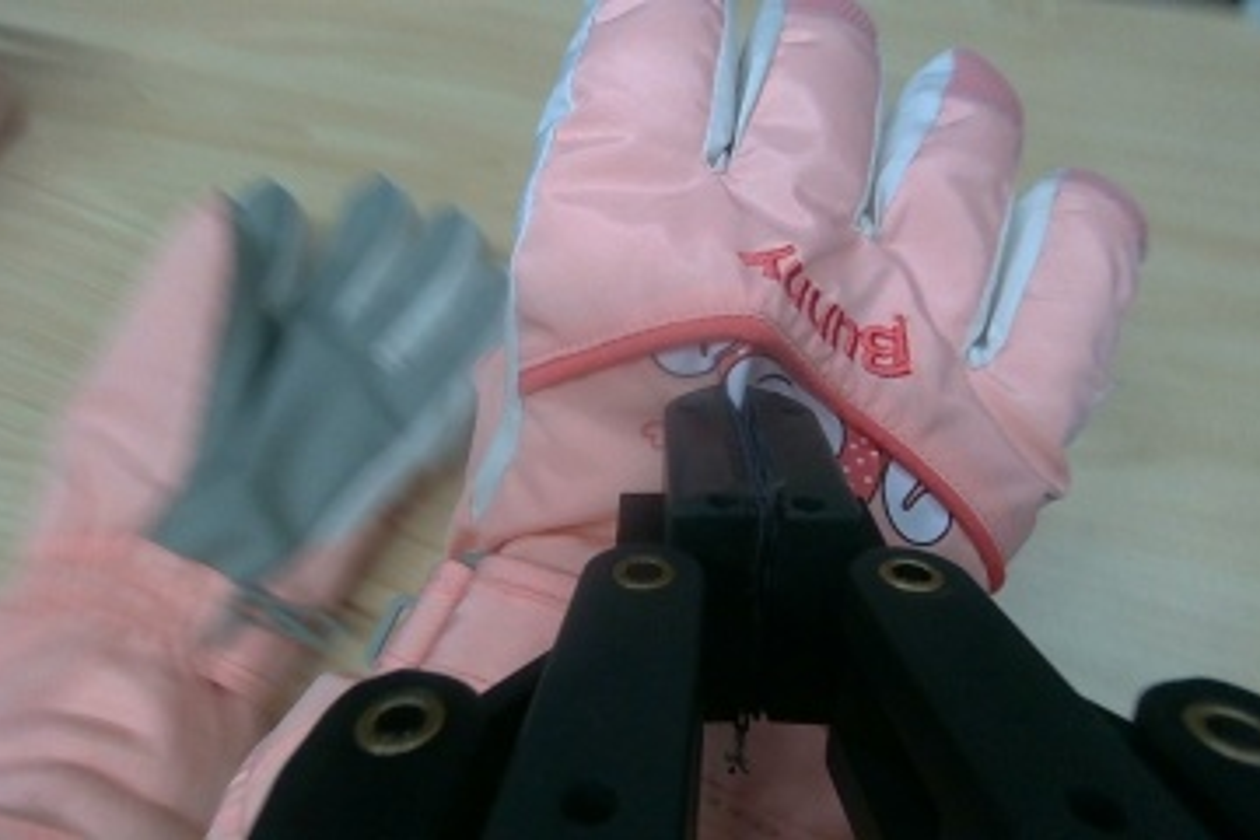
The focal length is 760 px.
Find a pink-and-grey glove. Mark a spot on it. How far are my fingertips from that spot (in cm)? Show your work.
Where the fingertips would meet: pixel (716, 463), depth ≈ 11.2 cm
Pink-and-grey glove: pixel (274, 397), depth ≈ 21.2 cm
Forward = object depth - fingertip depth = 21.2 - 11.2 = 10.0 cm
Right of the fingertips ≈ -11.6 cm
Down from the fingertips ≈ -1.3 cm
Total distance = sqrt(forward^2 + right^2 + down^2) = sqrt(10.0^2 + (-11.6)^2 + (-1.3)^2) = 15.4 cm
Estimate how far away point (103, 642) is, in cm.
17.3
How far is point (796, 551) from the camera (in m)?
0.078
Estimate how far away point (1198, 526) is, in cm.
21.4
